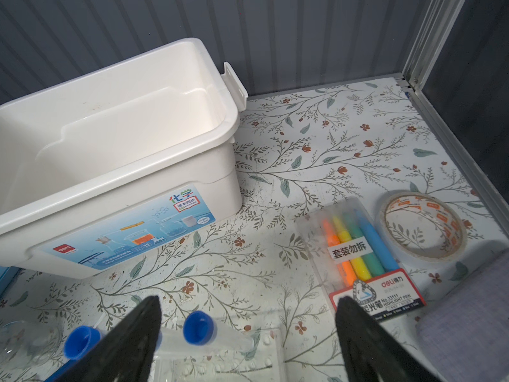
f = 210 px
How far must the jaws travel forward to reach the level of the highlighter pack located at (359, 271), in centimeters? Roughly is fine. About 12 centimeters.
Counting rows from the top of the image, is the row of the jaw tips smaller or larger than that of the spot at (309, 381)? The row number is smaller for the jaw tips.
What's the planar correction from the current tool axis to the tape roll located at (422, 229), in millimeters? In the tool frame, pointing the fingers straight at the tape roll located at (422, 229) calls for a shift of 233 millimeters right and 88 millimeters down.
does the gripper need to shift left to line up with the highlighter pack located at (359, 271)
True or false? False.
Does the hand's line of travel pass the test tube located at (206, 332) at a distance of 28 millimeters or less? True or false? False.
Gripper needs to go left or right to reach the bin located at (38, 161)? The answer is left.
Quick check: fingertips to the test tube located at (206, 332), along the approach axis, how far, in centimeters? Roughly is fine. Estimated 1 centimeter.
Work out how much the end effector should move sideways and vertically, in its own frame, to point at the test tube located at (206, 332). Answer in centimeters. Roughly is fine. To center the test tube located at (206, 332) on the tool axis, the gripper moves 2 centimeters left and 3 centimeters down.
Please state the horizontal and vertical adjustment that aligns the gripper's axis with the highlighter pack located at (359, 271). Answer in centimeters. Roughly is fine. Move the gripper 13 centimeters right and 11 centimeters down.
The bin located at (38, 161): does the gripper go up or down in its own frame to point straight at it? To aim directly at the bin located at (38, 161), the end effector must shift, in its own frame, down.
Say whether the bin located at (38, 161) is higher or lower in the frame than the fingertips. The bin located at (38, 161) is higher in the frame.
